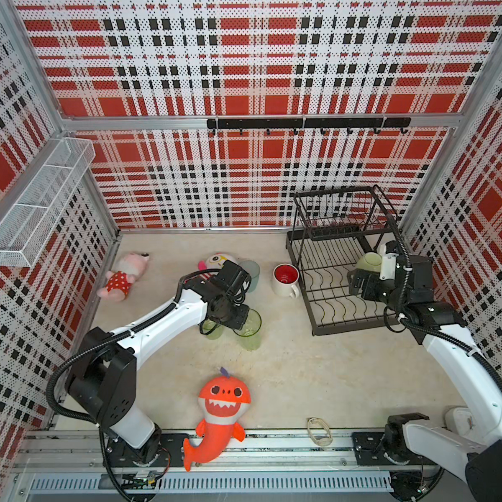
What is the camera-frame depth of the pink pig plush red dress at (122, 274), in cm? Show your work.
Physical size: about 18.4 cm
Opposite edges: (107, 297), (138, 252)
Apparent size = sqrt((138 - 107)^2 + (297 - 252)^2) = 55 px
Focal length: about 310 px
Depth = focal length * physical size / apparent size = 310 * 18.4 / 55 = 103.7 cm
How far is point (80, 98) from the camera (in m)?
0.875
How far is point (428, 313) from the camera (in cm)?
54.9
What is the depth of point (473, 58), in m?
0.804
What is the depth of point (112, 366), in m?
0.438
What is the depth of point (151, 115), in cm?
91.0
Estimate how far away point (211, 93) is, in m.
0.864
